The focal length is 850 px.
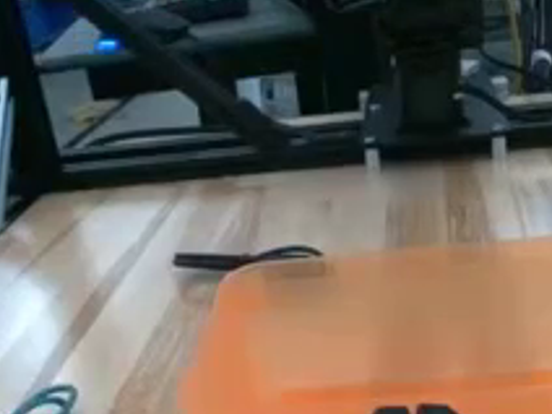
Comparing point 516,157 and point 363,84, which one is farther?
point 363,84

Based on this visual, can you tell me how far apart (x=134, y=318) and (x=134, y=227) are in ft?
0.559

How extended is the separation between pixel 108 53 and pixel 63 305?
2.075 feet

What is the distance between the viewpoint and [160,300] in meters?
0.556

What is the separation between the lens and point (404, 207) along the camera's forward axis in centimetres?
64.2

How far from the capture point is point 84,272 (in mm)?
620

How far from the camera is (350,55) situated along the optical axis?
1.137m

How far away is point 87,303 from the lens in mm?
569

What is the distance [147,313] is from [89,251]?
14.1 cm

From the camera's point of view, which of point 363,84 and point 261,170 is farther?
point 363,84

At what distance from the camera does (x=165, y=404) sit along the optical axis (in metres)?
0.432

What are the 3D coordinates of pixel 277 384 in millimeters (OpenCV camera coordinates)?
(1, 90, 424)

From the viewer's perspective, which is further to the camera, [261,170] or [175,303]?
[261,170]

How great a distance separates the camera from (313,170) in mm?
758

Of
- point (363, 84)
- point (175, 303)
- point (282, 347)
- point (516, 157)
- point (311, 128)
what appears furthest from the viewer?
point (363, 84)

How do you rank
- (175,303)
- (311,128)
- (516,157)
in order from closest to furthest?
1. (175,303)
2. (516,157)
3. (311,128)

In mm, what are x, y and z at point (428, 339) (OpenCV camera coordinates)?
(75, 66, 412)

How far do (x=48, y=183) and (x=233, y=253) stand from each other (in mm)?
291

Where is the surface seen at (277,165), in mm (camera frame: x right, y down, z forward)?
(3, -36, 782)

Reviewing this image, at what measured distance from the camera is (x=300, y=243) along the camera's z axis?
605 mm

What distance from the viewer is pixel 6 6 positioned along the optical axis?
778 mm

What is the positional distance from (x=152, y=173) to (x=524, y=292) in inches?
18.80
